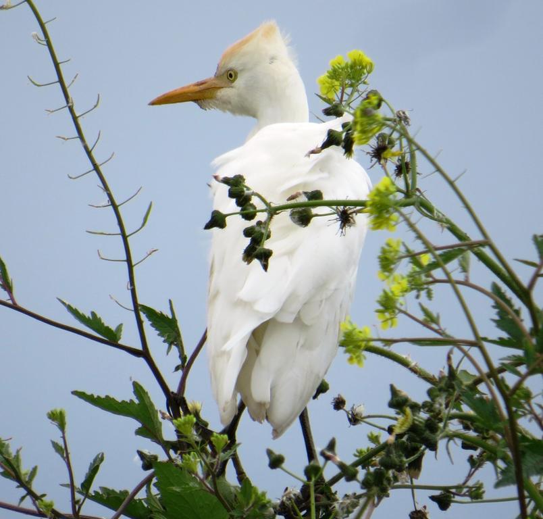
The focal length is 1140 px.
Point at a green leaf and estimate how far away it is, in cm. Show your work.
Position in the image: (131, 411)
Edge pixels: (72, 391), (161, 425)
Size in pixels = √((161 - 72)² + (425 - 391)²) = 95 px
Physical size ≈ 7.5 cm
Distance from the camera = focal length × physical size / size in pixels = 1140 × 7.5 / 95 = 90.0 cm
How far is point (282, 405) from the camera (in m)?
1.075
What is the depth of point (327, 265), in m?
1.124
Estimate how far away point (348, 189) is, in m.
1.225
